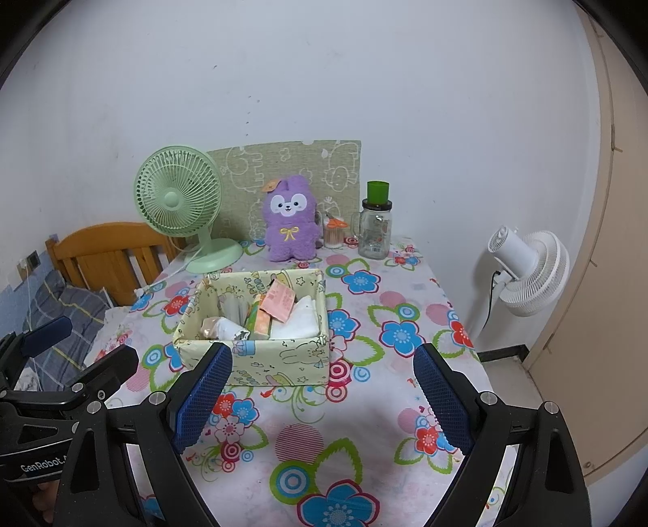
the fuzzy purple plush width estimate: 122mm
sensor-to-white fan distance: 531mm
